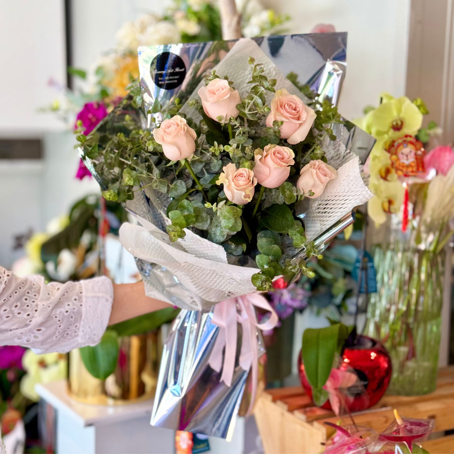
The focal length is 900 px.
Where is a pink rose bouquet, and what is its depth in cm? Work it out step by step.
Location: (232, 163)
Edges: (79, 136), (367, 193)
Size in the image = √((367 - 79)² + (193 - 136)²) = 294 px
Physical size ≈ 37.9 cm
Distance from the camera = focal length × physical size / size in the image = 900 × 37.9 / 294 = 116.0 cm
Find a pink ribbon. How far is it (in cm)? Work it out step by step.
Location: (229, 336)
Edges: (245, 295), (247, 412)
Size in the image = √((247 - 245)² + (412 - 295)²) = 117 px
Physical size ≈ 17.3 cm
Distance from the camera = focal length × physical size / size in the image = 900 × 17.3 / 117 = 133.1 cm
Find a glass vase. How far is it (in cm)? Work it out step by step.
Location: (408, 314)
Edges: (405, 241), (411, 394)
Size in the image = √((411 - 405)² + (394 - 241)²) = 153 px
Physical size ≈ 25.8 cm
Distance from the camera = focal length × physical size / size in the image = 900 × 25.8 / 153 = 151.8 cm
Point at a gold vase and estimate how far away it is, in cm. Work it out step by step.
Location: (124, 376)
Edges: (69, 395), (160, 354)
Size in the image = √((160 - 69)² + (395 - 354)²) = 100 px
Physical size ≈ 17.8 cm
Distance from the camera = focal length × physical size / size in the image = 900 × 17.8 / 100 = 160.2 cm
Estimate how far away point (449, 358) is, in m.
1.761
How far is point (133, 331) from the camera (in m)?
1.571
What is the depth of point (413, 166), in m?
1.387
